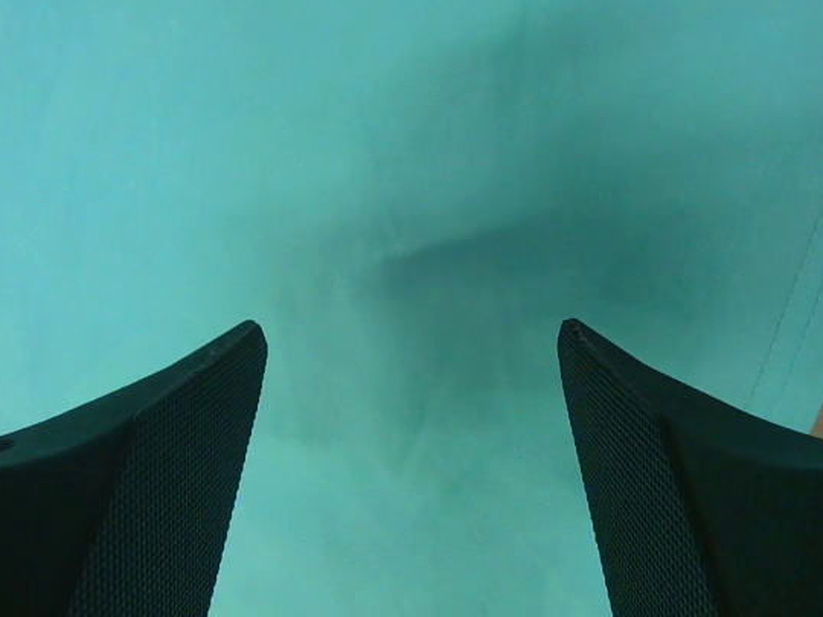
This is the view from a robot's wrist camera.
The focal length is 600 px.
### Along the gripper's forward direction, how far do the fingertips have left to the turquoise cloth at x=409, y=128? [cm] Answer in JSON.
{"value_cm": 5}

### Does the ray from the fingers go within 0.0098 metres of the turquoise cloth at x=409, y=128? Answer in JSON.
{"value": false}

